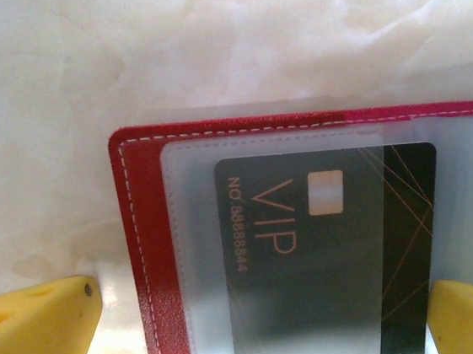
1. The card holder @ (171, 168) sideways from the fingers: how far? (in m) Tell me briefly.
Looks like 0.022 meters left.
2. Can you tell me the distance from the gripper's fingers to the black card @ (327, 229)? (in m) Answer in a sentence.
It's 0.027 meters.
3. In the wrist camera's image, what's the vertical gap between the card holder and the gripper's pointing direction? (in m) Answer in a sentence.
The card holder is 0.038 meters up.
